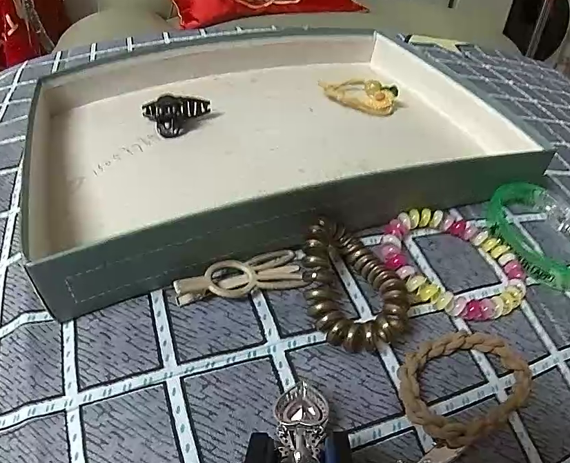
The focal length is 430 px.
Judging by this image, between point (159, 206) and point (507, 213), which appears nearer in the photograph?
point (159, 206)

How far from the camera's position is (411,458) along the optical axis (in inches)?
4.81

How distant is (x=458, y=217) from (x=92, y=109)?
25.8cm

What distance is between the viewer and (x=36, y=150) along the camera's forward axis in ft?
0.688

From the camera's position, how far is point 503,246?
19.6 cm

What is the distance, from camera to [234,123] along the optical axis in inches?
10.44

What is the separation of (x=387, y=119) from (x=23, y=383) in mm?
267

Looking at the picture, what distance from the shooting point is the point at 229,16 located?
80.3 centimetres

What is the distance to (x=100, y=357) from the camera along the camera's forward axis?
0.144 metres

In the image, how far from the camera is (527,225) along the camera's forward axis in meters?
0.224

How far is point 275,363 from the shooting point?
14.7cm

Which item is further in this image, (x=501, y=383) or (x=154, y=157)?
(x=154, y=157)

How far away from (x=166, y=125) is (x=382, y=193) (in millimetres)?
138

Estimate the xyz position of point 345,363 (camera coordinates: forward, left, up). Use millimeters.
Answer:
(149, -22, -48)

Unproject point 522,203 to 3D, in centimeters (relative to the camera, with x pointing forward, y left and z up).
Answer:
(24.0, -14.7, 2.5)

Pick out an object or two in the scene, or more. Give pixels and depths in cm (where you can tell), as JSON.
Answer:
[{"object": "green bangle", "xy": [548, 245]}, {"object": "bronze coil tie", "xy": [355, 293]}, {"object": "beige hair clip", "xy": [234, 277], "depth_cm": 17.1}, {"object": "pink-yellow bead bracelet", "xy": [455, 262]}, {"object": "yellow cord bracelet", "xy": [360, 96]}, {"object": "braided tie", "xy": [466, 386]}]

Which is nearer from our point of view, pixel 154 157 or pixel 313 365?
pixel 313 365

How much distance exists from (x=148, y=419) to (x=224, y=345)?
0.039m
